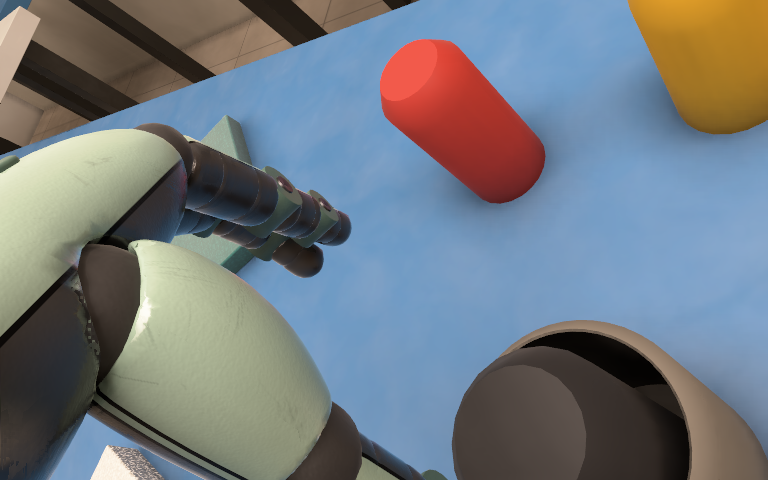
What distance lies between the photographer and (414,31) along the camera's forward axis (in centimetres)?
51.5

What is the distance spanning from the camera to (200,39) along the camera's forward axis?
8.993 ft

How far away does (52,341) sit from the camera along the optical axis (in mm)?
62

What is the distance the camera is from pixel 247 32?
8.157ft

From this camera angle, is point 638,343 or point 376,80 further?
point 376,80

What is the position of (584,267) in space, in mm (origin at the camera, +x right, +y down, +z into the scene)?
(112, 15, 336)

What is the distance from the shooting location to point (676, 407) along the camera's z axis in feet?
0.916

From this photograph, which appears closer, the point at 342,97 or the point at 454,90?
the point at 454,90

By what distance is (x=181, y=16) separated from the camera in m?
2.605

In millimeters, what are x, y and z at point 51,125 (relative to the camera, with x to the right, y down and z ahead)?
(-2053, -707, 3715)

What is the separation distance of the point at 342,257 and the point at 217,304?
0.386 metres

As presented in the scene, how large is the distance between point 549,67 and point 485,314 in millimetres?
174

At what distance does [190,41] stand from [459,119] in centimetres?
276.1

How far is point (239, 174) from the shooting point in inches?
5.23

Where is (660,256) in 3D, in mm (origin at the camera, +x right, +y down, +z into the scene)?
(143, 9, 312)

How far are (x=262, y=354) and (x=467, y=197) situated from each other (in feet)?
1.112

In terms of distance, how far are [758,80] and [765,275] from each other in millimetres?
91

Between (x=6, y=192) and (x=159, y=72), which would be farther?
(x=159, y=72)

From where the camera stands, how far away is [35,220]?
0.071m

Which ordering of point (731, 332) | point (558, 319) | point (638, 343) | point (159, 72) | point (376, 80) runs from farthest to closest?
point (159, 72) > point (376, 80) > point (558, 319) > point (731, 332) > point (638, 343)

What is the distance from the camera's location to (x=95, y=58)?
3.122 metres

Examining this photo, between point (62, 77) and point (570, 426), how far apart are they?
205.8 cm

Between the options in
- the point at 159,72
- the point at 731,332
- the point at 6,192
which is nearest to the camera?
the point at 6,192
